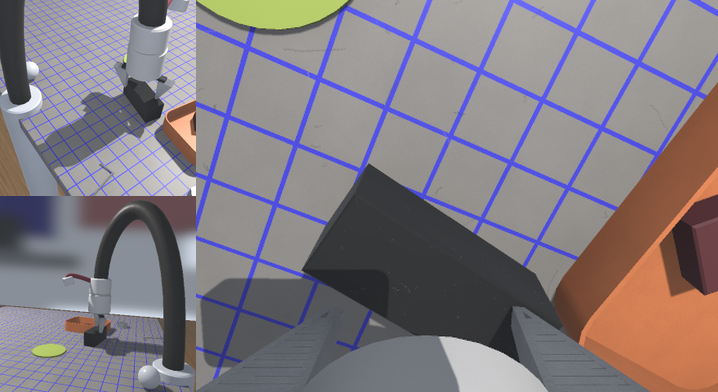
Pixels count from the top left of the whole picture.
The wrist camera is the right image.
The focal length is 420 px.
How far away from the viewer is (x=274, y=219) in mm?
192

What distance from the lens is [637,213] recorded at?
0.625 feet

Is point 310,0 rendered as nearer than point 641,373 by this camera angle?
Yes

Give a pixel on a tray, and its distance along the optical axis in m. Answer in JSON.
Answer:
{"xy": [657, 298], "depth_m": 0.220}

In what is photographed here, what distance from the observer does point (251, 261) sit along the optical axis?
7.77 inches

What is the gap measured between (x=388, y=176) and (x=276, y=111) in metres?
0.055

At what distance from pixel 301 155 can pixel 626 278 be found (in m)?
0.149

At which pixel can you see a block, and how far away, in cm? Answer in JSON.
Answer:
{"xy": [424, 267], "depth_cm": 15.7}

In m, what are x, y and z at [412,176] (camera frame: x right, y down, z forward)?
(-0.021, -0.009, 0.191)

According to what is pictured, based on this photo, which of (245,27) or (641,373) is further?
(641,373)

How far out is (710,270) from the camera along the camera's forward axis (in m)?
0.194

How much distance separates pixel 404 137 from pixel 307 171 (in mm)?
46

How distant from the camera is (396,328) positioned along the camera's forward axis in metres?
0.216

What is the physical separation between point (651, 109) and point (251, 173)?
0.181 meters

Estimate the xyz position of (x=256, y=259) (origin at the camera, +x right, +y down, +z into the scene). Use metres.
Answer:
(-0.097, 0.031, 0.197)

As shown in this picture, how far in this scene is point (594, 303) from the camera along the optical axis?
0.184 metres

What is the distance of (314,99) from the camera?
0.176 meters

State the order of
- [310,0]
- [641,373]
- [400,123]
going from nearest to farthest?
[310,0]
[400,123]
[641,373]

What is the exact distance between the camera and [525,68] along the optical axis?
0.591 ft
